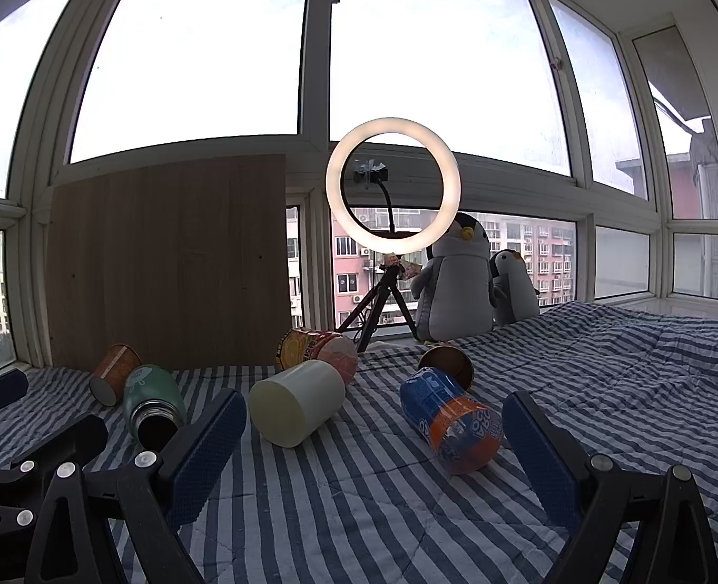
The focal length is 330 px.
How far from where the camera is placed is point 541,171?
87.0 cm

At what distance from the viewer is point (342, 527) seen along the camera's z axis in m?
0.191

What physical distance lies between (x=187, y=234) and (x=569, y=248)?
1129mm

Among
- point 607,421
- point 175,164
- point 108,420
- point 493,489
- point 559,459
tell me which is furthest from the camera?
point 175,164

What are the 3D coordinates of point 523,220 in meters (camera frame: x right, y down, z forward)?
(0.505, -0.224, 0.896)

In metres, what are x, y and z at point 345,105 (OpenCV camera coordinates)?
(-0.037, -0.449, 0.692)

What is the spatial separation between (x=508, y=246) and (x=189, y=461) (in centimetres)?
96.4

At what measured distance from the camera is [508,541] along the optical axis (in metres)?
0.155

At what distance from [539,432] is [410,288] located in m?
0.650

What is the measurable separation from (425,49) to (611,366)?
0.907 meters

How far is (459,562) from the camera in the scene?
14.5 cm

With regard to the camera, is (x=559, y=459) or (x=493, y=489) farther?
(x=493, y=489)

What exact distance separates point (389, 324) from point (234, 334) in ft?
1.207

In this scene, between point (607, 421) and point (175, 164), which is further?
point (175, 164)

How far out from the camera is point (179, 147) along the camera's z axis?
555mm

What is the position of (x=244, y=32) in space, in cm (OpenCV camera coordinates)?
(-29.3, -64.5, 58.1)

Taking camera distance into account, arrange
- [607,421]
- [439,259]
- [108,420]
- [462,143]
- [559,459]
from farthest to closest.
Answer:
[462,143]
[439,259]
[108,420]
[607,421]
[559,459]

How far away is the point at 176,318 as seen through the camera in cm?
53.4

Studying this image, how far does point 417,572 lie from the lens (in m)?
0.143

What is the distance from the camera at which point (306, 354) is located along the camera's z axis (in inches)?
16.60

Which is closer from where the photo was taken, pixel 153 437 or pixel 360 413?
pixel 153 437

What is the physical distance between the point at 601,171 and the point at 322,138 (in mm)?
1095

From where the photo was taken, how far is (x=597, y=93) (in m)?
0.935
